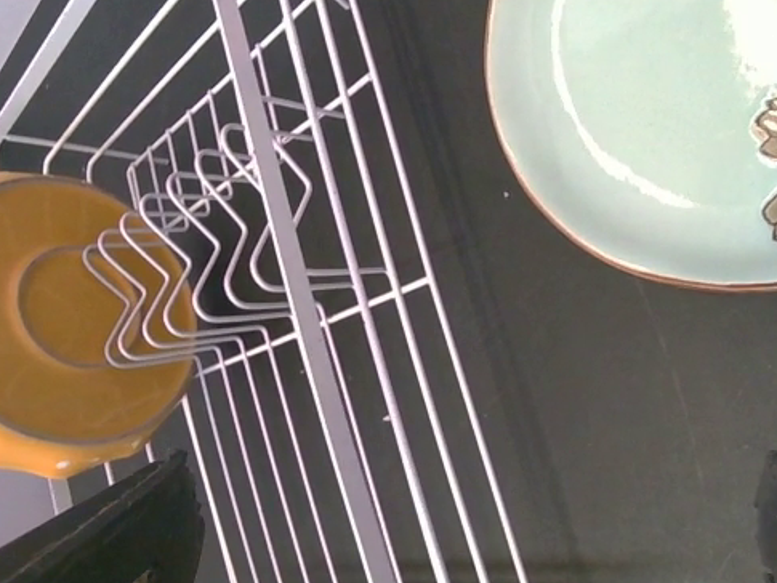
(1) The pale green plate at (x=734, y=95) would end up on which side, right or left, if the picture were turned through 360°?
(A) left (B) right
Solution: B
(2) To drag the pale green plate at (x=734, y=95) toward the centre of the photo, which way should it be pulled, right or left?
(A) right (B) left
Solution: B
